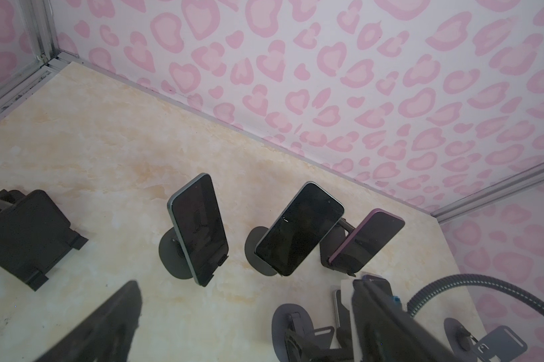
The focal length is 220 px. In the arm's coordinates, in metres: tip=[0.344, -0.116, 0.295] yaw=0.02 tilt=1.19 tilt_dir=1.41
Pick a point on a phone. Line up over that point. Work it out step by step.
Phone: at (199, 226)
Going straight down, the gripper lands at: (154, 340)
Error right in the image ≈ 0.018 m
Error up in the image ≈ 0.112 m
Image right, in the arm's axes = (cos(yaw), sin(yaw)) = (cos(0.02), sin(0.02)) = (1.000, 0.020)
Image up, in the arm's axes = (-sin(yaw), cos(yaw)) = (-0.020, 1.000)
Move = error right · image right + error up · image up = 0.018 · (1.000, 0.020) + 0.112 · (-0.020, 1.000) = (0.016, 0.112) m
Target = tip + move = (0.344, -0.116) + (0.016, 0.112) = (0.360, -0.004) m
Distance to move = √(0.016² + 0.112²) = 0.113 m
Already lined up (within 0.02 m)? 0.113 ≥ 0.02, so no
